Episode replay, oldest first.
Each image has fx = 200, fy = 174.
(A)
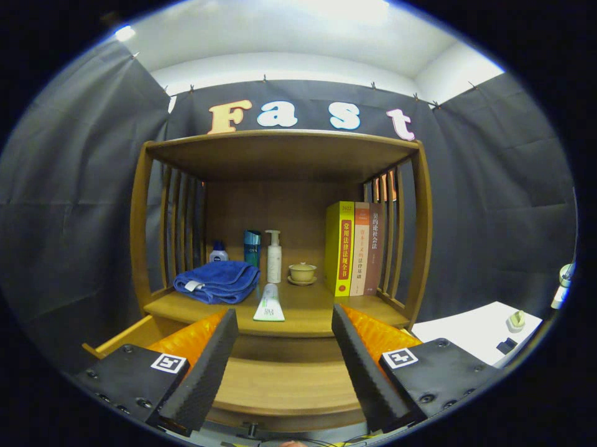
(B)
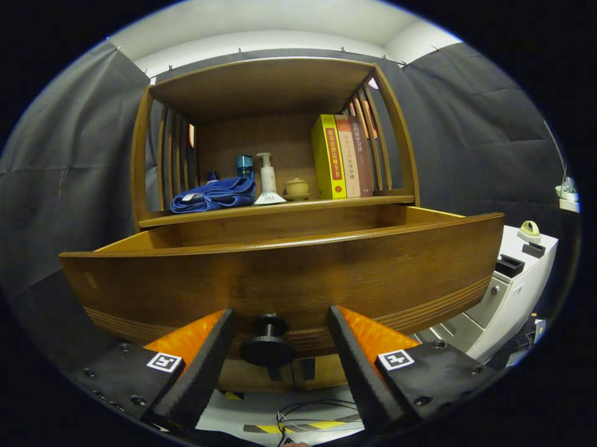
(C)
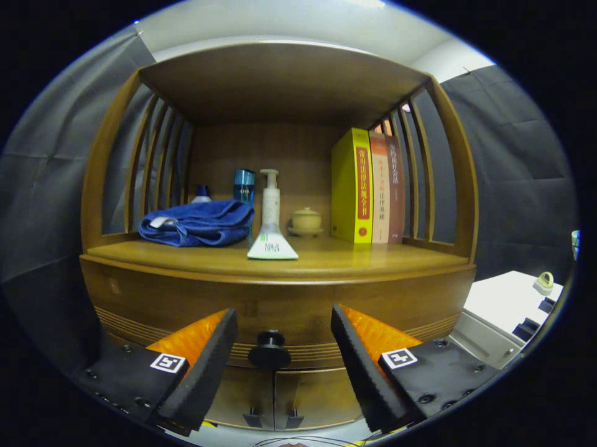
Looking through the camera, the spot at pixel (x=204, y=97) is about thirty-six centimetres away.
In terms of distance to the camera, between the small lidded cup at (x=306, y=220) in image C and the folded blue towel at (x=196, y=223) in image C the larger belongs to the small lidded cup.
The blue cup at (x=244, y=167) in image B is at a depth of sixty-two centimetres.
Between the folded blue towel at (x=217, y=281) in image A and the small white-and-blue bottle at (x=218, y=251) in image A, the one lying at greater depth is the small white-and-blue bottle.
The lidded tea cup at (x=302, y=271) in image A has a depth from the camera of fifty-nine centimetres.
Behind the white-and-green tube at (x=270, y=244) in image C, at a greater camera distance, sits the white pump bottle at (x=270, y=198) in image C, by twenty-three centimetres.
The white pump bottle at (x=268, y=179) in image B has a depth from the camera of sixty centimetres.
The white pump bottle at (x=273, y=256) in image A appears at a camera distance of sixty-one centimetres.
